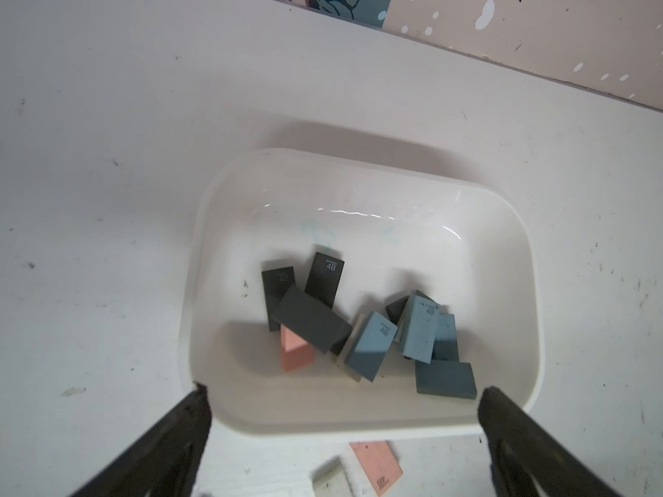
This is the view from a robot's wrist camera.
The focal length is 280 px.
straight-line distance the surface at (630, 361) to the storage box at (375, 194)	344 millimeters.
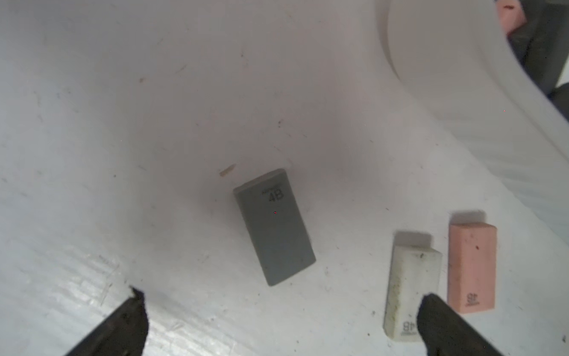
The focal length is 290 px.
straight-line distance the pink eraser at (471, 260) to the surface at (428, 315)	92 millimeters.
